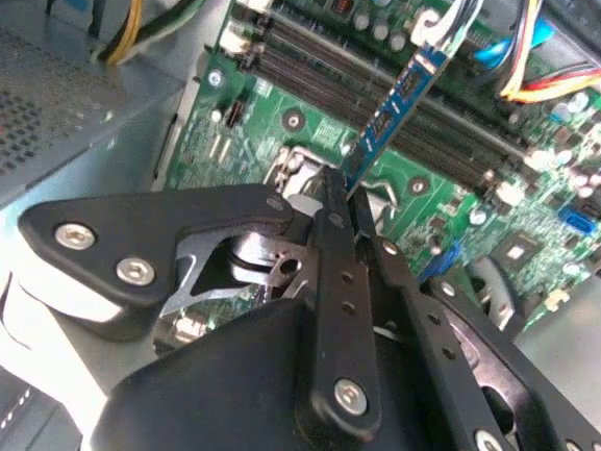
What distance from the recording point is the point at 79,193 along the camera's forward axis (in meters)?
0.147

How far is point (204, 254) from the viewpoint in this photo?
0.101 metres

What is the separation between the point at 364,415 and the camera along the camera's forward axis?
64mm

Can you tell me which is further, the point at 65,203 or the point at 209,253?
the point at 209,253

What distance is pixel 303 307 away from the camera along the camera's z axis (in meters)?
0.091

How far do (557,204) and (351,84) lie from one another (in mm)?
128

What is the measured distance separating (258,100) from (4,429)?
191 mm

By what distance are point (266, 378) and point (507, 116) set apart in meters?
0.173

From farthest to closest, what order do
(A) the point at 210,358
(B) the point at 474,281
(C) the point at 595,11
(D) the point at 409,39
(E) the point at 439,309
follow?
1. (B) the point at 474,281
2. (D) the point at 409,39
3. (C) the point at 595,11
4. (E) the point at 439,309
5. (A) the point at 210,358

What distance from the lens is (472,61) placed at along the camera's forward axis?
0.173m

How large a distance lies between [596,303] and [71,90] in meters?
0.287

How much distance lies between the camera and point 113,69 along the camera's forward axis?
190 millimetres

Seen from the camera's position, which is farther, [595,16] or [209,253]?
[595,16]

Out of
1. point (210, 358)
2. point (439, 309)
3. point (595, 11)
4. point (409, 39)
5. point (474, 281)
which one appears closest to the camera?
point (210, 358)

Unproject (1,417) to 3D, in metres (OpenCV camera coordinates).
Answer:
(-0.127, 0.082, 0.177)

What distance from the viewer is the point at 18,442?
191mm

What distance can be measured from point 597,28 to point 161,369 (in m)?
0.155

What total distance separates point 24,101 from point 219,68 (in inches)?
3.49

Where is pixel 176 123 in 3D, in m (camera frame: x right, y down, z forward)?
(-0.068, -0.056, 0.227)

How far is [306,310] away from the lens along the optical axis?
0.089 m

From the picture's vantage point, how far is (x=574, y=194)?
0.213 m

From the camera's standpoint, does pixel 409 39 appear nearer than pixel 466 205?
Yes

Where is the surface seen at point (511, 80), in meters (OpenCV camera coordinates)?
(0.080, -0.055, 0.154)
